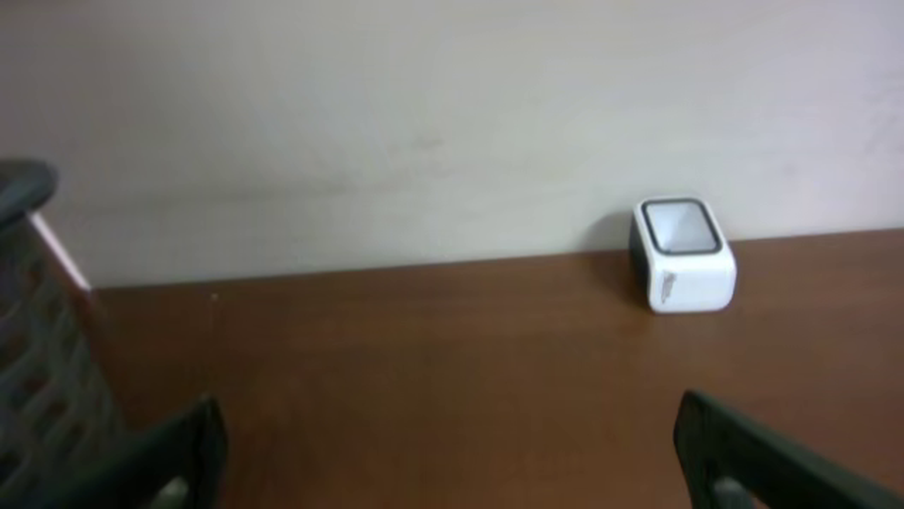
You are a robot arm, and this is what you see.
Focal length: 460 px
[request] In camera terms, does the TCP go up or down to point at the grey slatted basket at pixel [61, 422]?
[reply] down
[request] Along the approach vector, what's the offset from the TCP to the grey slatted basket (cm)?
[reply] 11.5cm
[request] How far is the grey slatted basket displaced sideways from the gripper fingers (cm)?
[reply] 21.9cm to the left
